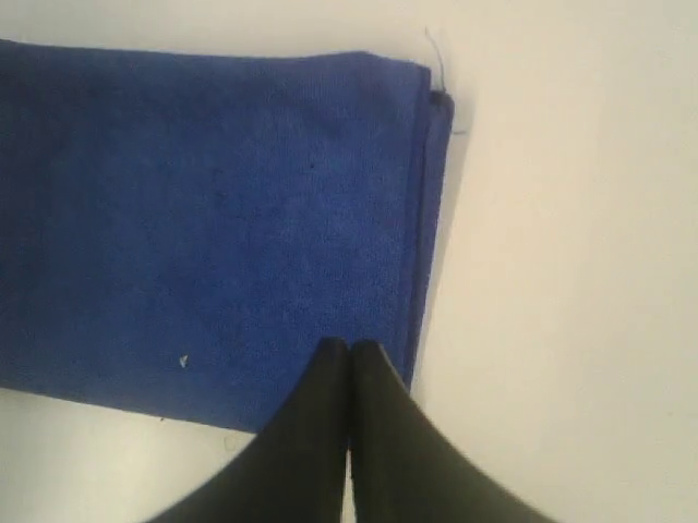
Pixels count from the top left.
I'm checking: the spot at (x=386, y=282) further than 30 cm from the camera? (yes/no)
No

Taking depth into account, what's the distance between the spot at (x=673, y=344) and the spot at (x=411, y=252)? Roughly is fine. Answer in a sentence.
That's roughly 12 cm.

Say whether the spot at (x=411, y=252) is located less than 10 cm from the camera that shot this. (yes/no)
No

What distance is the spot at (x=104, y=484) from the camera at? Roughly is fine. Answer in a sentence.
I'd say 29 cm.

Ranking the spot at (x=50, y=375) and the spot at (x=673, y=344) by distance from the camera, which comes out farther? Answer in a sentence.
The spot at (x=50, y=375) is the farther one.

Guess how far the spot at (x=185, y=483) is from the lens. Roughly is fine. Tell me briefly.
About 28 cm from the camera.

